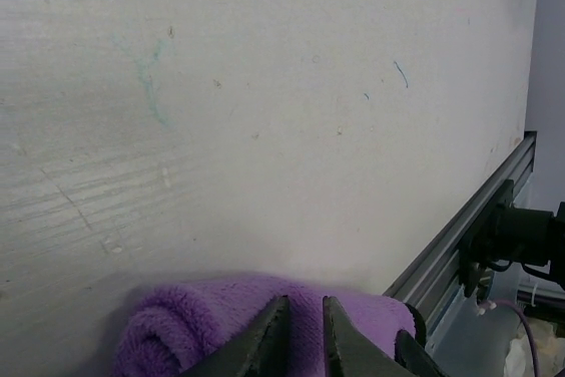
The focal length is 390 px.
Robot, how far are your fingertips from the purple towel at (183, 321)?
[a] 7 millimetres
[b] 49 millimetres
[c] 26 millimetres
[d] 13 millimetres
b
